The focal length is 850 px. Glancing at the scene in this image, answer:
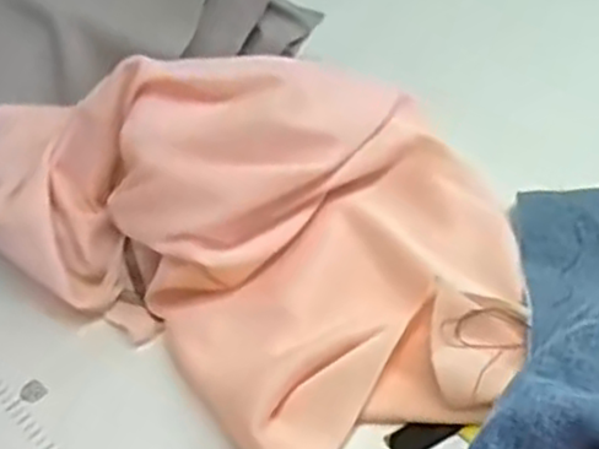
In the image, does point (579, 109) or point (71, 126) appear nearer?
point (71, 126)

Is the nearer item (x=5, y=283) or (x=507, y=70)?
(x=5, y=283)

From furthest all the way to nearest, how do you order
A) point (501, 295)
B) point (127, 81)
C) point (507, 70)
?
point (507, 70)
point (127, 81)
point (501, 295)

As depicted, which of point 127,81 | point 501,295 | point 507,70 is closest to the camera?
point 501,295

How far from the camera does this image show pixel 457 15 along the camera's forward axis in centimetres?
76.3

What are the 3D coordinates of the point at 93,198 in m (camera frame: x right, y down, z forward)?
(-0.101, -0.013, 0.429)

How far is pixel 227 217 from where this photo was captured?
386mm

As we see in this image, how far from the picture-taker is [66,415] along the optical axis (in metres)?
0.380

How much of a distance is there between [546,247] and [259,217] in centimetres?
14.3

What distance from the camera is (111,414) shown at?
1.237ft

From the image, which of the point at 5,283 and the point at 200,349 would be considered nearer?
the point at 200,349

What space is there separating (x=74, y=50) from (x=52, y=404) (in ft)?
0.625

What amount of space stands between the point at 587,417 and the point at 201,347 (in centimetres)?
20.0

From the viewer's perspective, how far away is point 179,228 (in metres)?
0.384

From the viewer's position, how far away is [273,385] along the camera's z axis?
359 millimetres

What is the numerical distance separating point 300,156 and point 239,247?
51 millimetres

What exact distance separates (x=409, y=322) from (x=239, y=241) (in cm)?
9.0

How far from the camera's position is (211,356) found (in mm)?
375

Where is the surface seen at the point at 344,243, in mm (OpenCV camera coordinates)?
(22, 9, 403)

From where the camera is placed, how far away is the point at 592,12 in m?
0.744

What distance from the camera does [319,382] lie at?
1.172 feet

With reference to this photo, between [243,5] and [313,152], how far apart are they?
16.1 cm

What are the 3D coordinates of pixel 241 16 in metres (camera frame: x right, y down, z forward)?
(-0.035, -0.125, 0.516)
